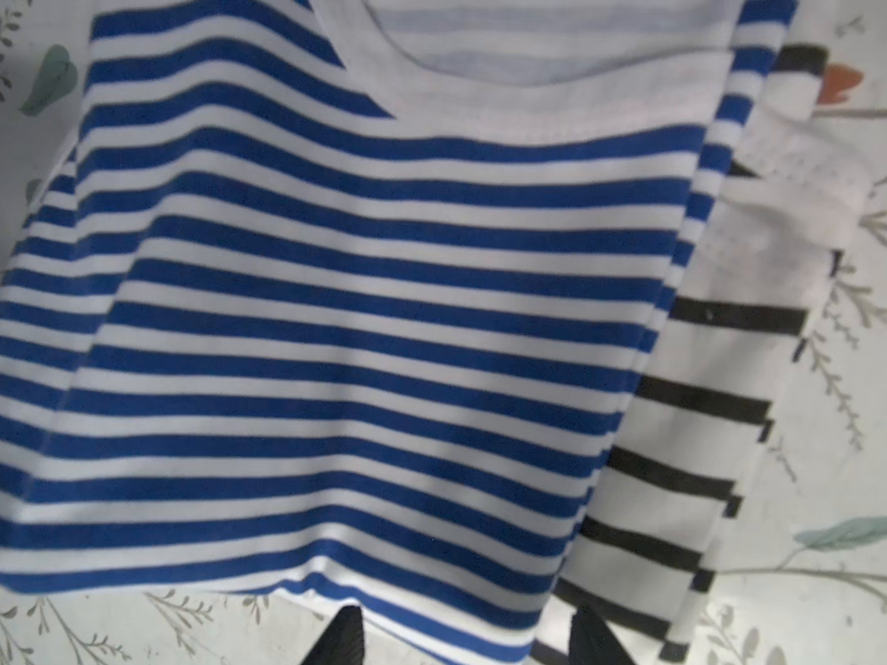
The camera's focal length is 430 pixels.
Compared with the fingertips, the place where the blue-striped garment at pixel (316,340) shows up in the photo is higher.
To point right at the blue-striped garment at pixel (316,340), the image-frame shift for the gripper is up.
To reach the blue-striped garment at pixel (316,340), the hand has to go left.
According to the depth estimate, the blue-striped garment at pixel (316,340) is 10.6 centimeters from the camera.
